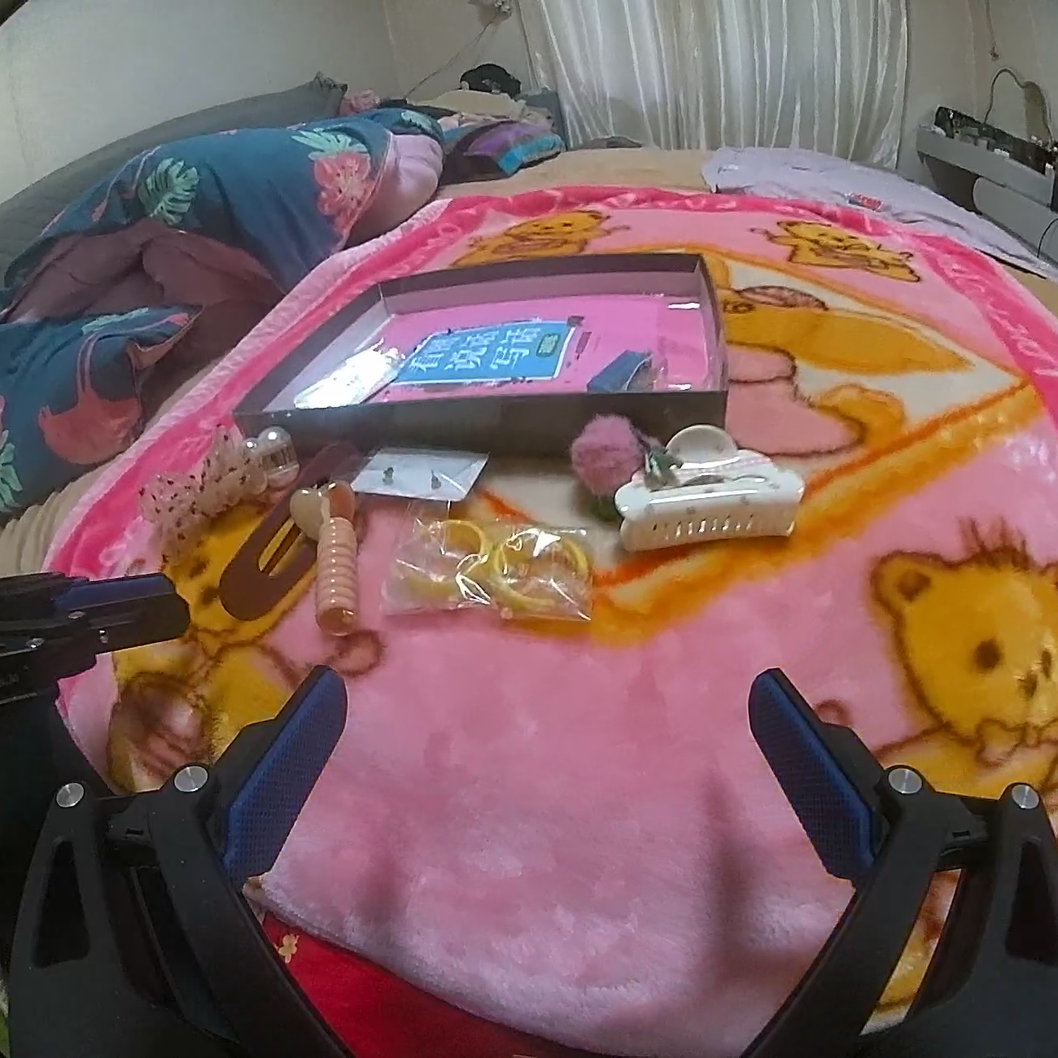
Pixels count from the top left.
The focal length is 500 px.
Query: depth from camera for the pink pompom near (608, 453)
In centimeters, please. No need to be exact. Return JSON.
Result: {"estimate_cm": 20}
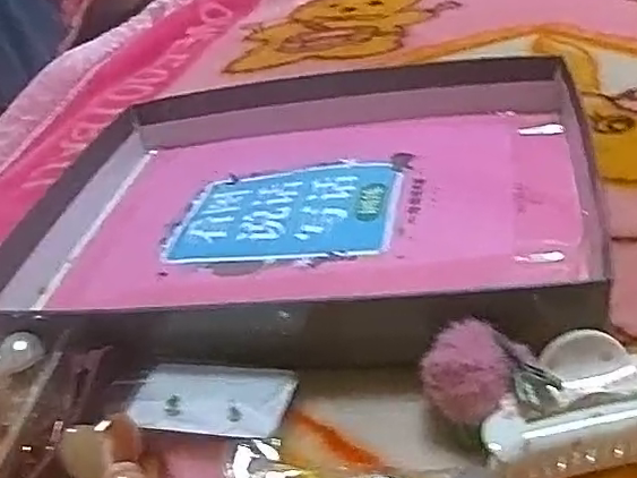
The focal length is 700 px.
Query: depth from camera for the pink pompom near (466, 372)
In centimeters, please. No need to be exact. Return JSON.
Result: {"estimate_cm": 23}
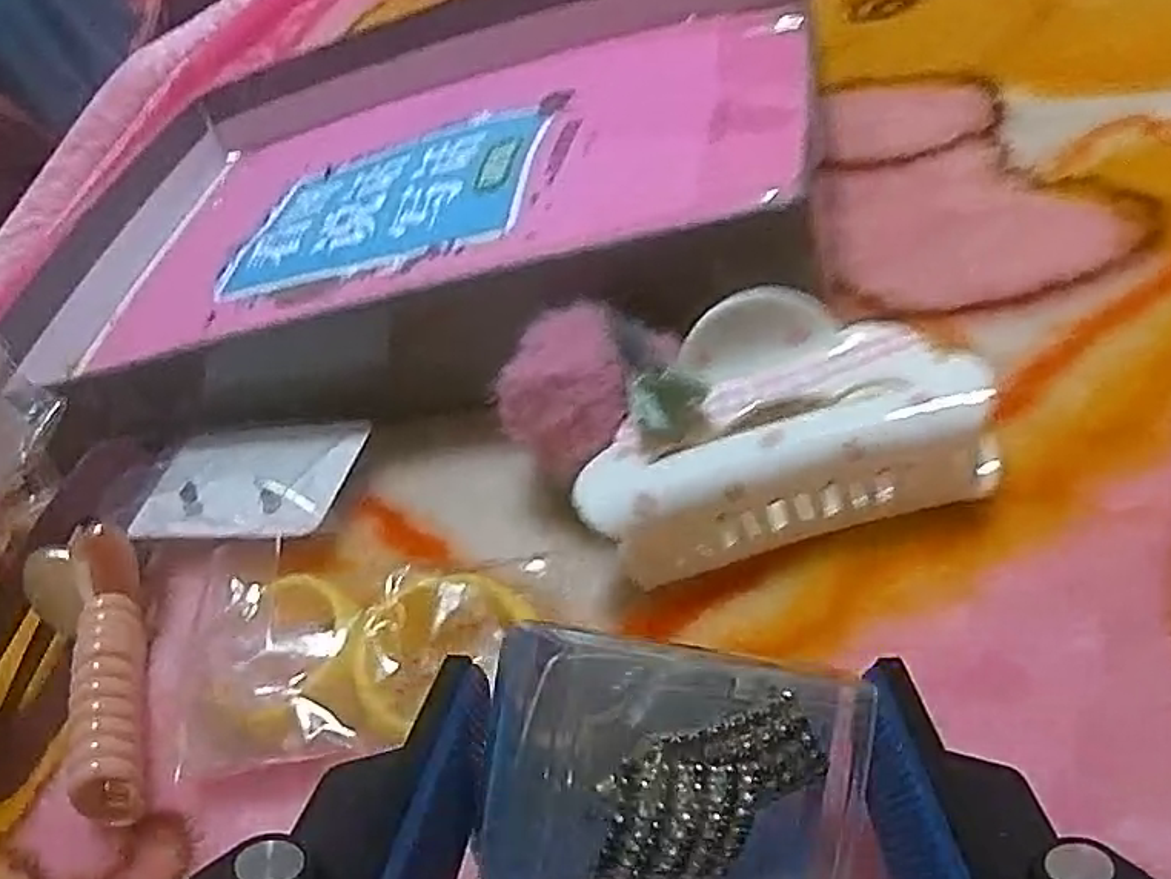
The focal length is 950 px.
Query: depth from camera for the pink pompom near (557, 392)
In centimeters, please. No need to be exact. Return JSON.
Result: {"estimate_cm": 18}
